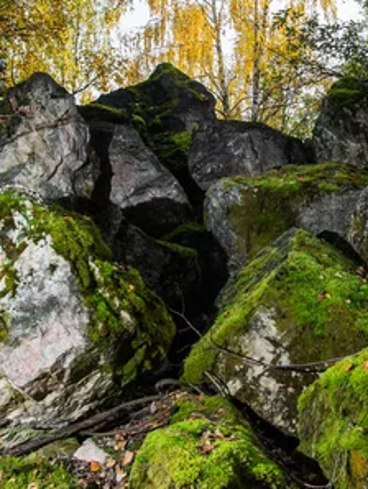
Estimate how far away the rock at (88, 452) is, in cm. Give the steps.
Opposite edges: (79, 446), (102, 466)
Real size ≈ 24.1 cm
Size in the image = √((102 - 79)² + (466 - 446)²) = 30 px
Focal length ≈ 580 px
Depth = focal length × real size / size in the image = 580 × 24.1 / 30 = 465.9 cm
